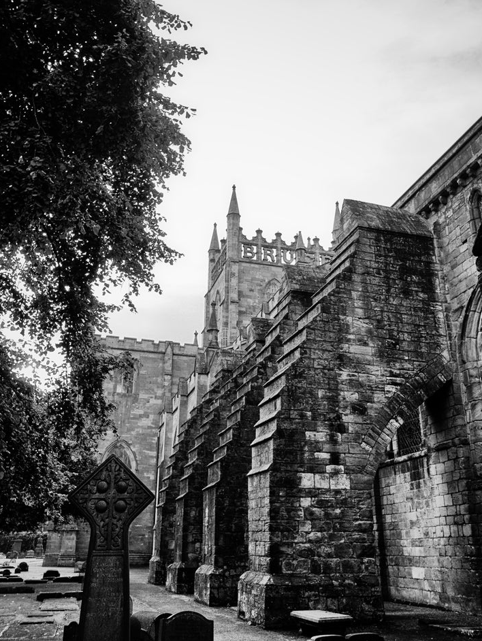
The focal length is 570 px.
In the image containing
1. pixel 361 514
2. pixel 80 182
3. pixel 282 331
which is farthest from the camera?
pixel 282 331

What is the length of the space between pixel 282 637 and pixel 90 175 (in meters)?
6.97

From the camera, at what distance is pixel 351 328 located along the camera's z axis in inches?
424

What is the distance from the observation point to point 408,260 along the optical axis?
463 inches

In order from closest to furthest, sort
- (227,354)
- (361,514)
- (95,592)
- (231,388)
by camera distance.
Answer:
(95,592), (361,514), (231,388), (227,354)

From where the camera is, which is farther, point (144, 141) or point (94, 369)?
point (94, 369)

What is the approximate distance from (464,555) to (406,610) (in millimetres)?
1792

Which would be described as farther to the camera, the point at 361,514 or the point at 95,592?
the point at 361,514

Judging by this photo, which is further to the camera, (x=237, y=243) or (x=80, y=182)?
(x=237, y=243)

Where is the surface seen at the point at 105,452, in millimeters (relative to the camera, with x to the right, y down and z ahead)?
(-8165, 8002, 34647)

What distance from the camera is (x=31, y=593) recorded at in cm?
1587

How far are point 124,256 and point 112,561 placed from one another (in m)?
4.66

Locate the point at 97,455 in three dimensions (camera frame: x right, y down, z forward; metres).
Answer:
(-8.39, 7.88, 33.43)

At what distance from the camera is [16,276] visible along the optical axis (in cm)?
1015

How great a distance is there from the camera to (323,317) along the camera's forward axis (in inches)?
419

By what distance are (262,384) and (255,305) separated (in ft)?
98.5

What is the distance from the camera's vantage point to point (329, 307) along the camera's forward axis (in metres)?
10.7

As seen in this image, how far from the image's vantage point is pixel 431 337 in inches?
446

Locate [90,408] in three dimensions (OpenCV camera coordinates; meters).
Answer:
(-2.74, 1.61, 10.45)

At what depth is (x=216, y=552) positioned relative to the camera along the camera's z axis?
13112 millimetres

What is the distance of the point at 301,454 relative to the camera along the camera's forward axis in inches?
385

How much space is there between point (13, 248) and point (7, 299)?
85.0 inches

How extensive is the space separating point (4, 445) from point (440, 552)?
8.62m
